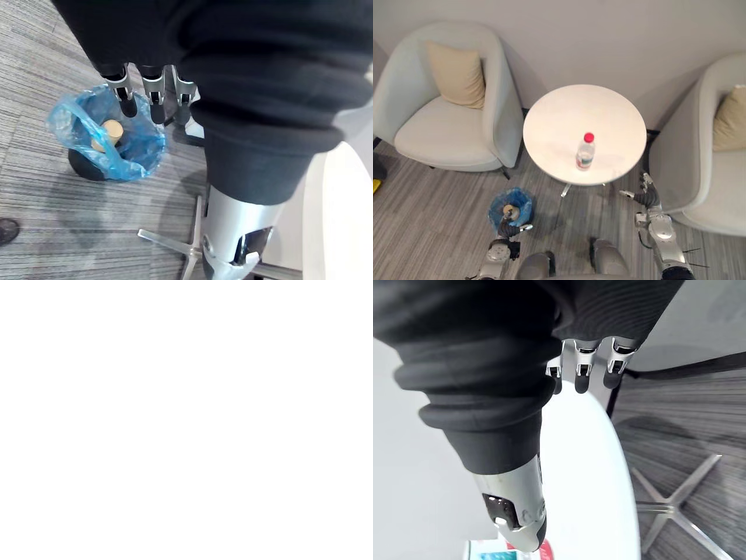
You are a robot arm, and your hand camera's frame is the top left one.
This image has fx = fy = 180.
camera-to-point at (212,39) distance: 2.2 inches
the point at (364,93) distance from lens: 2.2 inches
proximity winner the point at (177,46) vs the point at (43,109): the point at (177,46)
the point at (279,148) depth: 2.4 inches
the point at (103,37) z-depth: 2.7 inches
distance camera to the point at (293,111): 2.3 inches
